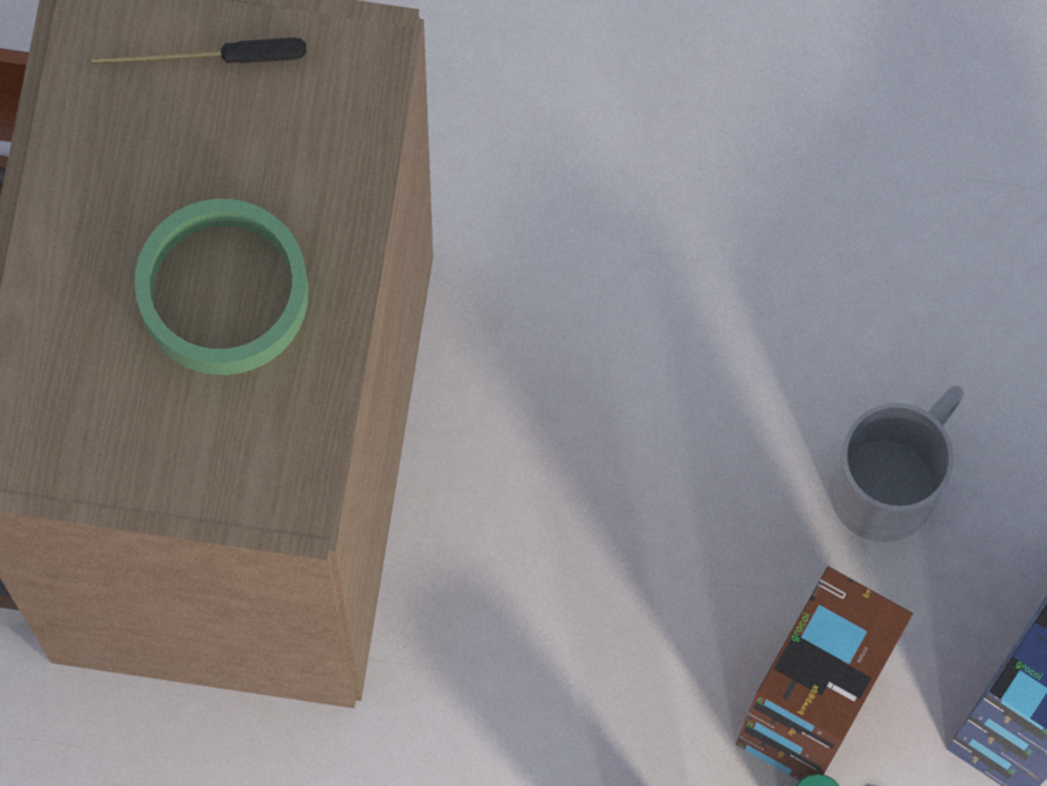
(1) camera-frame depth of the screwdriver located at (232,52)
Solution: By my estimate, the screwdriver located at (232,52) is 1.96 meters from the camera.
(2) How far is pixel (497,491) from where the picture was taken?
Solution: The camera depth at pixel (497,491) is 2.35 meters.
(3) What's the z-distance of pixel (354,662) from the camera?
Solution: Pixel (354,662) lies at roughly 2.19 meters from the camera.
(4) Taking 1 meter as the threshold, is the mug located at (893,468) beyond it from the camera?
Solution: Yes
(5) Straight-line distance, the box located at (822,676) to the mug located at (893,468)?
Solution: The actual distance between the box located at (822,676) and the mug located at (893,468) is close to 0.26 meters.
